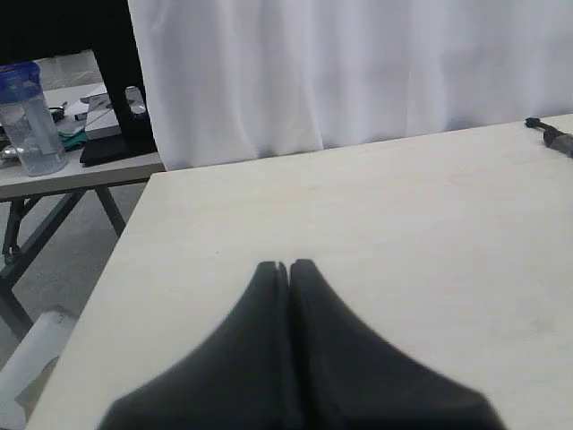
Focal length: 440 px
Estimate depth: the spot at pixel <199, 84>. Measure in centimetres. 63.1
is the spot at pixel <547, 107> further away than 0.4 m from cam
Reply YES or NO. YES
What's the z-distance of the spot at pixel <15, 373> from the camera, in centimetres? 46.7
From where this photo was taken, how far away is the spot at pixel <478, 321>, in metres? 0.358
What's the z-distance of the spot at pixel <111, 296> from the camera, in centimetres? 44.8
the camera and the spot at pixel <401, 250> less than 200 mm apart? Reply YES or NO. NO
